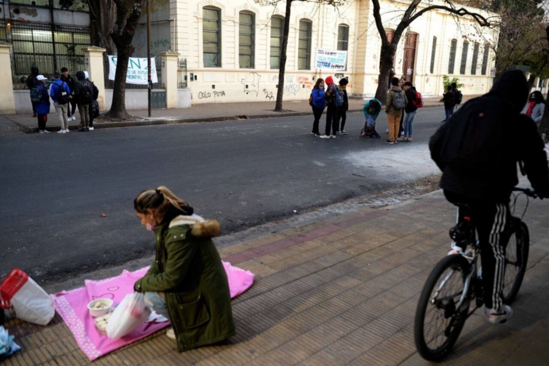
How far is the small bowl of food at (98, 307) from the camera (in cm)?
362.9
